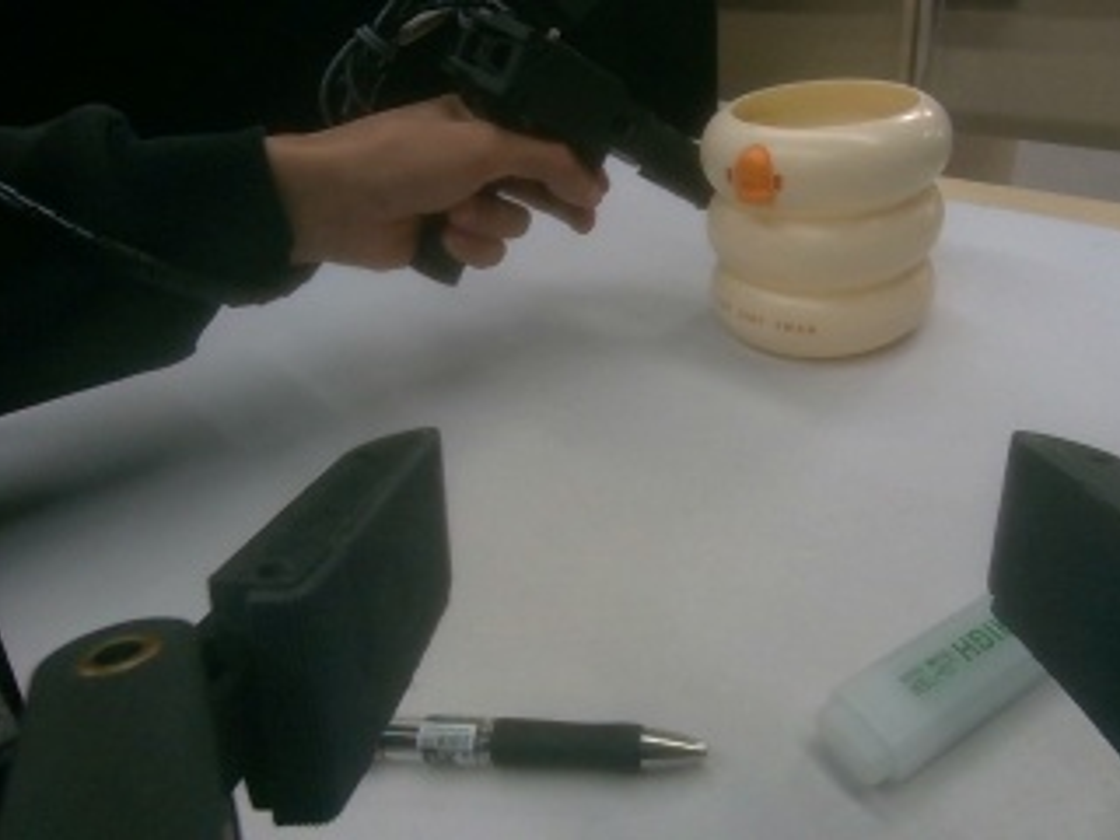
<question>Up or down in the image: which way must the highlighter @ (901, 712) move to reach the cream pen holder @ (824, 148)?</question>
<answer>up</answer>
<question>To be at the highlighter @ (901, 712), must the cream pen holder @ (824, 148) go farther from the camera or closer to it?</question>
<answer>closer</answer>
<question>Is the cream pen holder @ (824, 148) narrow enough to fit between gripper fingers opened all the way to 4.3 centimetres?</question>
<answer>no</answer>
